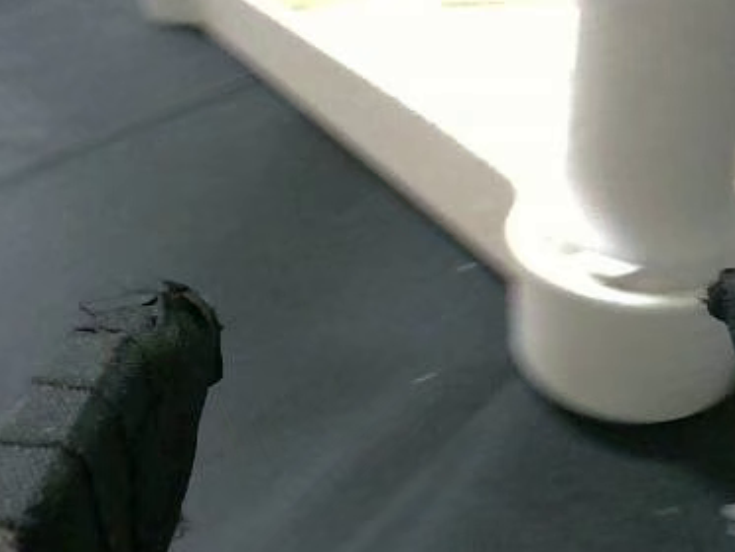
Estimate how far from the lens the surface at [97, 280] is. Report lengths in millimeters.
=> 245 millimeters.
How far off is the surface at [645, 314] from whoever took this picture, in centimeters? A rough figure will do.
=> 16 centimeters.
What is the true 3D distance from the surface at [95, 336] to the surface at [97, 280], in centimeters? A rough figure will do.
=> 17 centimeters.
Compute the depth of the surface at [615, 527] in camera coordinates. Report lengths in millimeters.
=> 163 millimeters.
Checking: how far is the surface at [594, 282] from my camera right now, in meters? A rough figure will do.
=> 0.16 meters.
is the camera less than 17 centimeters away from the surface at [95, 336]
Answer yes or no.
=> Yes.
